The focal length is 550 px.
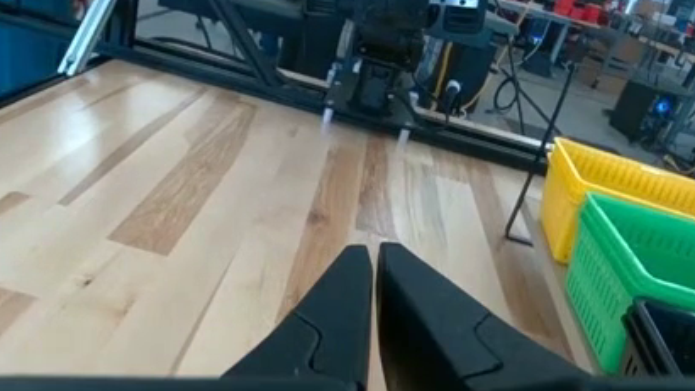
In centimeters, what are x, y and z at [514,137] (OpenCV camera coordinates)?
(25.7, -9.0, 85.9)

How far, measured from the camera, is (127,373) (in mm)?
296

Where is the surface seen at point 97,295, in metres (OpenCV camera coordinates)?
(-0.157, 0.063, 0.339)

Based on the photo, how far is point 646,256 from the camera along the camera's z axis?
38.4 centimetres

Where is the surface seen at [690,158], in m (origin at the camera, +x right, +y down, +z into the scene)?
(2.632, -0.291, 4.314)

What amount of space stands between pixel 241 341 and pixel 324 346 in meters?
0.292

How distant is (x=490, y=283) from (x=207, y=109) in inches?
15.54

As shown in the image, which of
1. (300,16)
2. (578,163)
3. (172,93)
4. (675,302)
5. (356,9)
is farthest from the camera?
(300,16)

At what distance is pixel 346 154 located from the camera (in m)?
0.659

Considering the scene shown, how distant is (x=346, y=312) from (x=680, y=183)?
1.674 feet

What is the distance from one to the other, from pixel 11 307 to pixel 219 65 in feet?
1.803

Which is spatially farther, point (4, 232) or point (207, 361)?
point (4, 232)

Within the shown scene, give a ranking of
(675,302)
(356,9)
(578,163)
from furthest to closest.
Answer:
(356,9) → (578,163) → (675,302)

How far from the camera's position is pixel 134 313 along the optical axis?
1.100 feet

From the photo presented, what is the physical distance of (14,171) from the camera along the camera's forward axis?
43.4cm

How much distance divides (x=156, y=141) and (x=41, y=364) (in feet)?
1.013

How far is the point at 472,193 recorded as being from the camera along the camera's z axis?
0.653 meters

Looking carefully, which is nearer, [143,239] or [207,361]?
[207,361]

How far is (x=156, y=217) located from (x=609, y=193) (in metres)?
0.341

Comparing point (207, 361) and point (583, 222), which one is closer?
point (207, 361)

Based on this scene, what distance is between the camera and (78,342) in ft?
0.998

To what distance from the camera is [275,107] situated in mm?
744

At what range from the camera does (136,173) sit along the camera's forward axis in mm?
485
